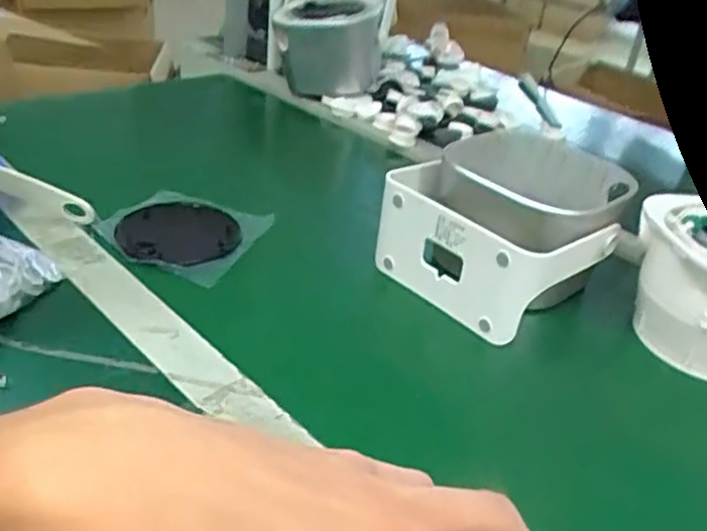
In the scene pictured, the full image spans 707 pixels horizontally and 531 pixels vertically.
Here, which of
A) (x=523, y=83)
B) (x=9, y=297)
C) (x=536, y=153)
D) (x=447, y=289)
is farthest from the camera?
(x=523, y=83)

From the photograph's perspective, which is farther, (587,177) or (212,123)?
(212,123)

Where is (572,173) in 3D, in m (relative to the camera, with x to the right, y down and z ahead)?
(0.202, -0.085, 0.595)

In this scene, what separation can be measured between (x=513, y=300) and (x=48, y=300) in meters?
0.330

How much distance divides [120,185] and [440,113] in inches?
26.60

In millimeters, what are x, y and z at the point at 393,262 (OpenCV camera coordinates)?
(34, -2, 540)

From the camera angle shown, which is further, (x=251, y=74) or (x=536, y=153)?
(x=251, y=74)

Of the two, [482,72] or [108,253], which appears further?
[482,72]

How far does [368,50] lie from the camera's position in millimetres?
861

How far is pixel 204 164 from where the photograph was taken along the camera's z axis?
1265 millimetres

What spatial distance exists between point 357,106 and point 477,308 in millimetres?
450

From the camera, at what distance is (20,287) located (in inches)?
17.18

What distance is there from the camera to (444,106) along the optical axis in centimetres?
86.3

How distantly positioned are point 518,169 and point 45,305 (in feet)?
1.345

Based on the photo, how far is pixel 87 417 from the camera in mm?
169

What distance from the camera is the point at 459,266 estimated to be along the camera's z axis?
48.8cm

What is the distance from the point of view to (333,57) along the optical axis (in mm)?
836

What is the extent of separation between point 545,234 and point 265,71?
629 millimetres

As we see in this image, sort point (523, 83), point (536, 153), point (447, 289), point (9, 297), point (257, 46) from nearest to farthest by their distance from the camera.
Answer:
point (9, 297) → point (447, 289) → point (536, 153) → point (257, 46) → point (523, 83)

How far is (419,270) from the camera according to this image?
1.694 feet

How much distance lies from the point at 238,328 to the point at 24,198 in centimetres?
20.6

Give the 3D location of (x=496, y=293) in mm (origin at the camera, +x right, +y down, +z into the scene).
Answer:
(105, 20, 470)

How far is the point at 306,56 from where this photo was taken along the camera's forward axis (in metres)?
0.837
